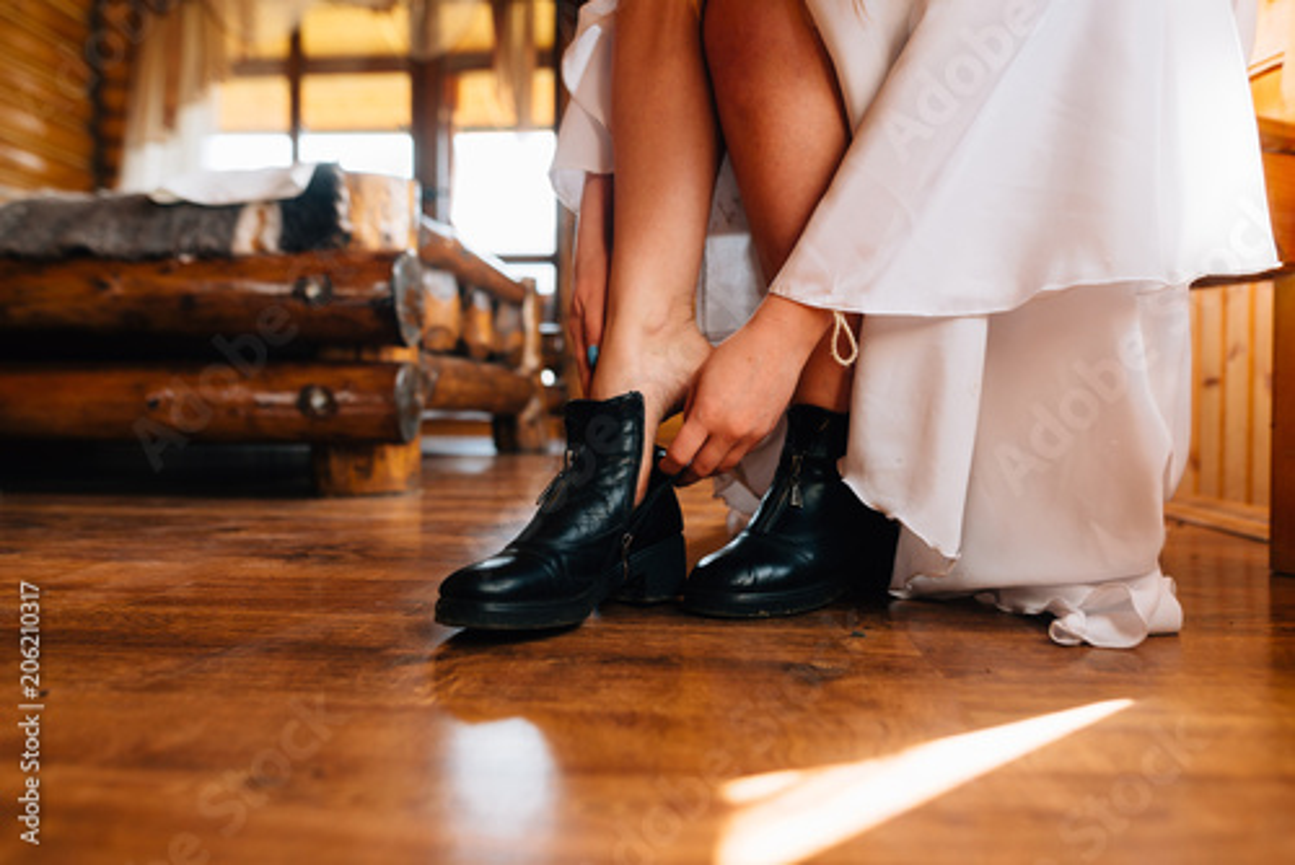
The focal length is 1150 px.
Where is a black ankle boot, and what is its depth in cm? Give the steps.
Location: (581, 534)
Opposite edges: (493, 628), (643, 420)
Span in the image = √((643 - 493)² + (628 - 420)²) = 256 px
Actual span ≈ 23.0 cm
Depth = focal length · actual span / span in the image = 1150 · 23.0 / 256 = 103.3 cm
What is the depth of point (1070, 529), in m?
1.057
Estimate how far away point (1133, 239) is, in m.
0.963
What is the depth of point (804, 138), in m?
1.080
